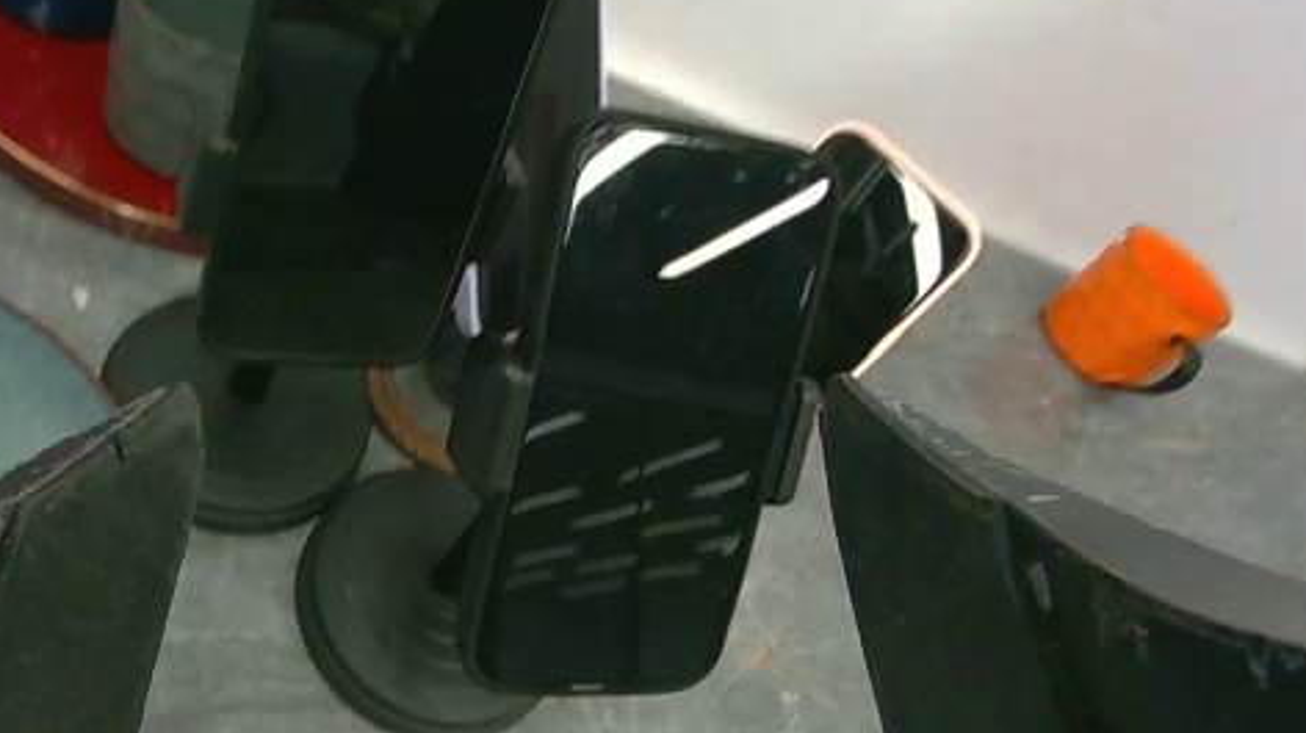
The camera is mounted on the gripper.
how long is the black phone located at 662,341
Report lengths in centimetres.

Somewhere around 14.8 cm.

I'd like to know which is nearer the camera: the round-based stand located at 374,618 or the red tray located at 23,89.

The round-based stand is nearer.

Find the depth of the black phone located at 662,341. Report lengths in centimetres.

Looks like 26.5 cm.

